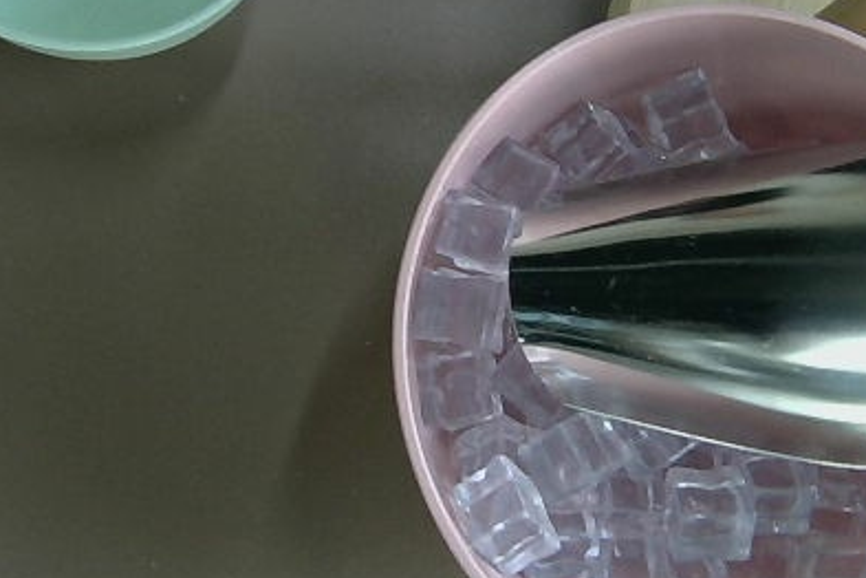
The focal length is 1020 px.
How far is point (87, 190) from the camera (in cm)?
36.2
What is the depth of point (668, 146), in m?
0.33
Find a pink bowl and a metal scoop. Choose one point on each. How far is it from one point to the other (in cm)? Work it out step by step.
Pink bowl: at (794, 80), depth ≈ 32.3 cm
Metal scoop: at (849, 307), depth ≈ 27.0 cm
Gap in the image plane ≈ 6.8 cm
Depth gap = 32.3 − 27.0 = 5.3 cm
Total distance = √(gap in the image plane² + depth gap²) = √(6.8² + 5.3²) = 8.6 cm
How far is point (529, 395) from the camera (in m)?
0.31
